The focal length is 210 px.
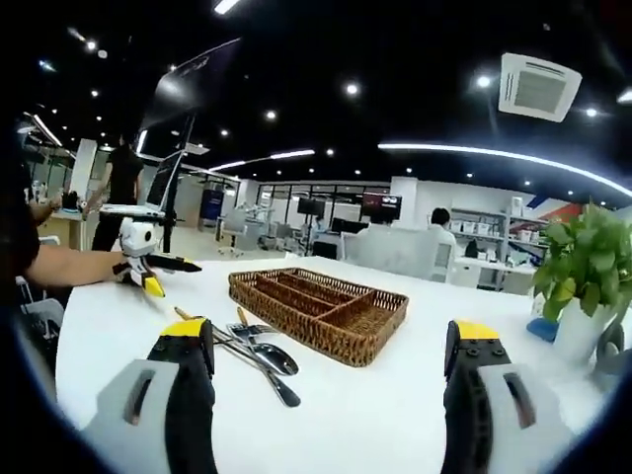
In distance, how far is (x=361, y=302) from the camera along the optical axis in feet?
1.449

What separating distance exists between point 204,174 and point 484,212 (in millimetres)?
7576

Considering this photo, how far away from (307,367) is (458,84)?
9.619 feet

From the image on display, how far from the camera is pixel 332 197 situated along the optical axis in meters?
5.839

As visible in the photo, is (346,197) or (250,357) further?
(346,197)

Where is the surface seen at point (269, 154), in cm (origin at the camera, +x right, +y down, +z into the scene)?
(-149.4, -197.7, 506.7)

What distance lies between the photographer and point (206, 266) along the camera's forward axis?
2.014 feet

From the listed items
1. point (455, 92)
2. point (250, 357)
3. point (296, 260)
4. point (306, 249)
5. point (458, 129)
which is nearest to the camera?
point (250, 357)

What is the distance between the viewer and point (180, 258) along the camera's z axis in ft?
1.272

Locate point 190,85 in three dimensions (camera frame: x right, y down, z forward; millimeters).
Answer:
(-553, -588, 555)

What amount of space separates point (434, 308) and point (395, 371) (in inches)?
13.79

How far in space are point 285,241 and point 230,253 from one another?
1701 millimetres

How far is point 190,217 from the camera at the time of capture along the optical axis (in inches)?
197.57

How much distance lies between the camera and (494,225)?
3810 mm

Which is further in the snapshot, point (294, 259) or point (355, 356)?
point (294, 259)

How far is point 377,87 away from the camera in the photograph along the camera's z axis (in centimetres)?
231.2

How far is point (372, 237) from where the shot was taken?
1.257 m
